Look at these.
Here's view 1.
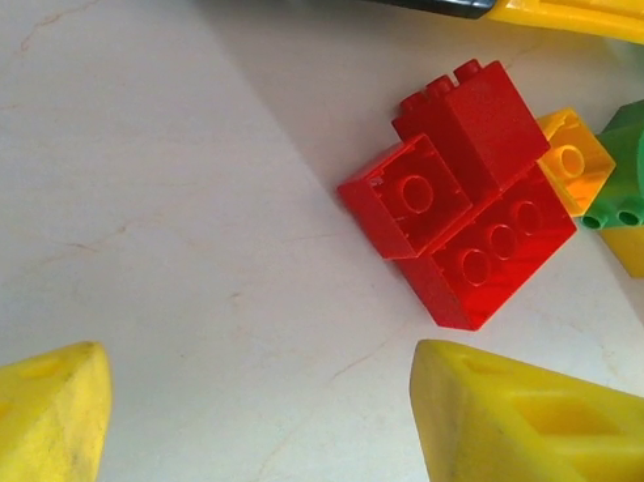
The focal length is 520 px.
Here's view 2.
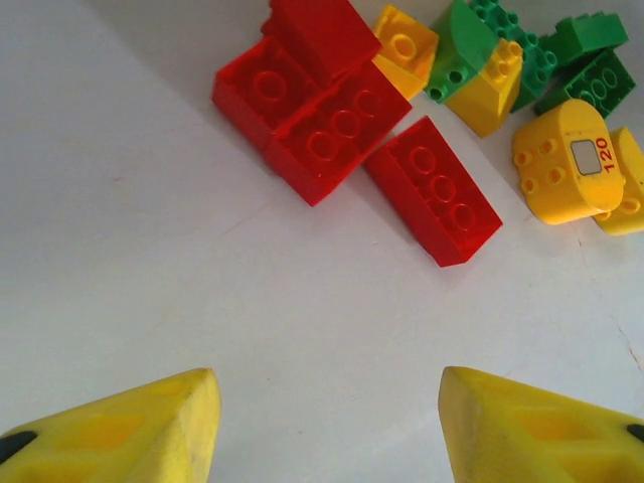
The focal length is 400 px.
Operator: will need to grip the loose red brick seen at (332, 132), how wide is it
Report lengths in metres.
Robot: 0.031 meters
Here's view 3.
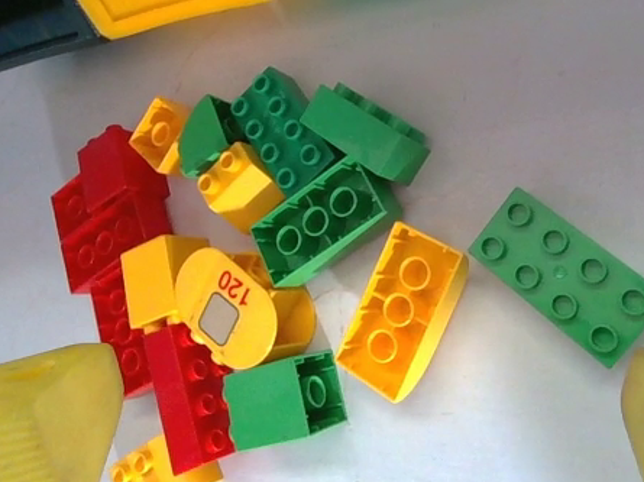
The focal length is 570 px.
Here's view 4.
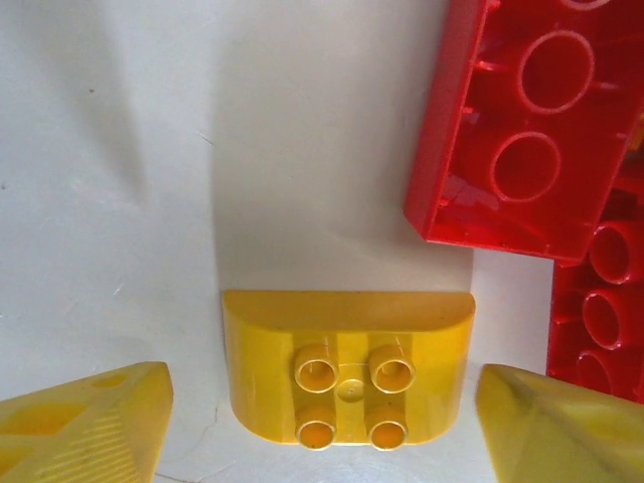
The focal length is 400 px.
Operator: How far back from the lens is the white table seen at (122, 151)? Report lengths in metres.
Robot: 0.090 meters
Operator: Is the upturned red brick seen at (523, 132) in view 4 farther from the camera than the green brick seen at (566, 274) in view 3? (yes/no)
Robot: No
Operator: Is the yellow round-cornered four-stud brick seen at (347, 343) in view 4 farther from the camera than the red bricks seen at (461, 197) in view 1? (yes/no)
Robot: No
